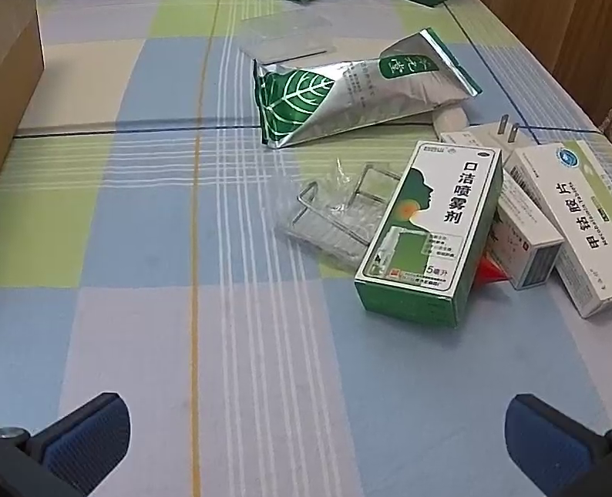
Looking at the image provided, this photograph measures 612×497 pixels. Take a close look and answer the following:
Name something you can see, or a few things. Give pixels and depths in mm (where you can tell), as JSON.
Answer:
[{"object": "white plug", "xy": [476, 131], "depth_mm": 436}, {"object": "silver leaf-print pouch", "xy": [353, 92], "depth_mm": 445}, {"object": "green spray box", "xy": [430, 239], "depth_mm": 309}, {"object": "white medicine box", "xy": [588, 227], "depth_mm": 341}, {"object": "small white box", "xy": [522, 239], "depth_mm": 331}, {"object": "clear plastic packet", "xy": [337, 216]}]

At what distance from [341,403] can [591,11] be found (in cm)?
96.3

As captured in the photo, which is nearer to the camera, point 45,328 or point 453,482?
point 453,482

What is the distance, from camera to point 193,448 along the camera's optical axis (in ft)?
0.845

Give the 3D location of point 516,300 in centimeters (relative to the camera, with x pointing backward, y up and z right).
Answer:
(-34.2, -3.3, 13.1)

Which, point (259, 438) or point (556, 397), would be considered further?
point (556, 397)

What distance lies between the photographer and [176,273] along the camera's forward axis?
339 mm

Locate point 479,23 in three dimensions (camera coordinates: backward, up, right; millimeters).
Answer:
(-676, 290, 221)

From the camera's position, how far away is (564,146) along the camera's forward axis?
1.242 ft

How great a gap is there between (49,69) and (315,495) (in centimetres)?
47.2

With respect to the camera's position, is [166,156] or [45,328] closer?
[45,328]

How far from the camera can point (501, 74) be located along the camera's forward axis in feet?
1.888

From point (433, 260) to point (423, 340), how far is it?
0.048 m

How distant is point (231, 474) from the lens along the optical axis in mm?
249

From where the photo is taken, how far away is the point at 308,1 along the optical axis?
669 millimetres

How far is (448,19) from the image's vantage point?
2.206 ft

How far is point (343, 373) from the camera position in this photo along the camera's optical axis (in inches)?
11.65

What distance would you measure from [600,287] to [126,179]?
329 millimetres
